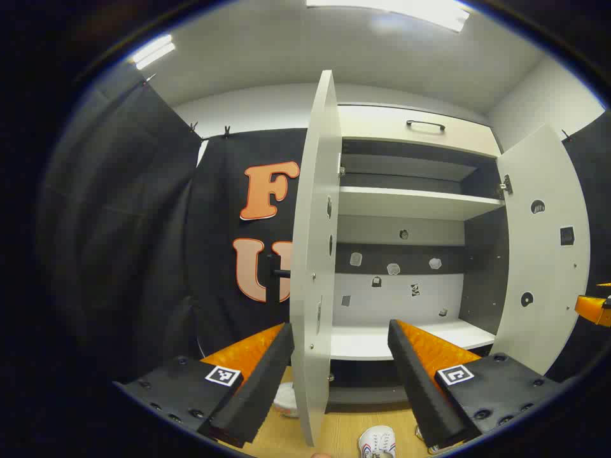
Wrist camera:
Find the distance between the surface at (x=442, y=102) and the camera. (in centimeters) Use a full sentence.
The distance from the camera to the surface at (x=442, y=102) is 101.9 cm.
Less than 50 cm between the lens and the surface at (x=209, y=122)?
nope
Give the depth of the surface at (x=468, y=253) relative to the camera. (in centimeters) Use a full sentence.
The z-distance from the camera to the surface at (x=468, y=253) is 54.3 cm.
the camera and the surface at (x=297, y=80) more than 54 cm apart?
yep
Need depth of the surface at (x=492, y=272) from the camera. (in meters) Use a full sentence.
The surface at (x=492, y=272) is at a depth of 0.392 m.
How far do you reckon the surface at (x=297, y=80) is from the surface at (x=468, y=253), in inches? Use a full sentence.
The direct distance between the surface at (x=297, y=80) and the surface at (x=468, y=253) works out to 64.1 in.
